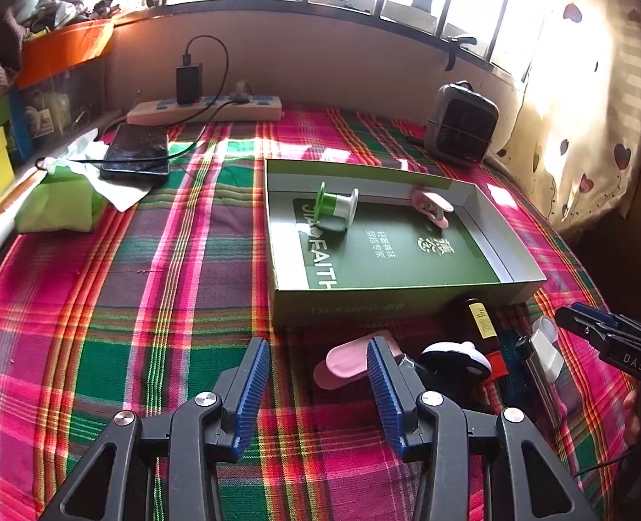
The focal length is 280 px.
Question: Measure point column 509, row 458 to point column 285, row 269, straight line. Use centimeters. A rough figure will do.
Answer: Approximately 17 centimeters

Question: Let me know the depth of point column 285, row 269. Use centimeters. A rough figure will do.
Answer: Approximately 20 centimeters

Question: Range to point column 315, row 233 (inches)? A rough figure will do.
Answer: Approximately 9 inches

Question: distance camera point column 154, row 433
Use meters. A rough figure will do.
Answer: Approximately 0.06 meters

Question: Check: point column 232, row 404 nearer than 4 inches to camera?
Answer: Yes

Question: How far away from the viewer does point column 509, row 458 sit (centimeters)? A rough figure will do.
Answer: Approximately 5 centimeters

